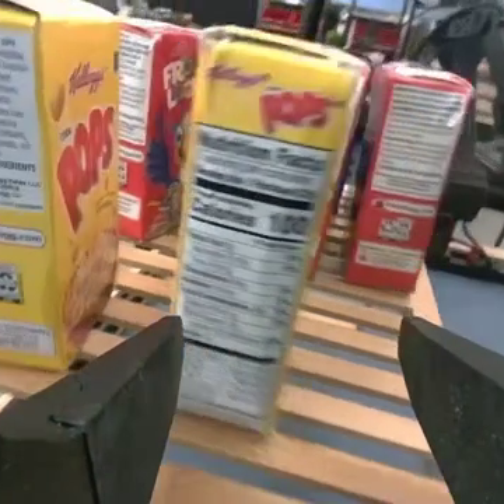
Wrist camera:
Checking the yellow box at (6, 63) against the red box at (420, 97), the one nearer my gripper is the yellow box.
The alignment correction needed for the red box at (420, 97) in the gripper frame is 7.4 cm right and 5.3 cm up.
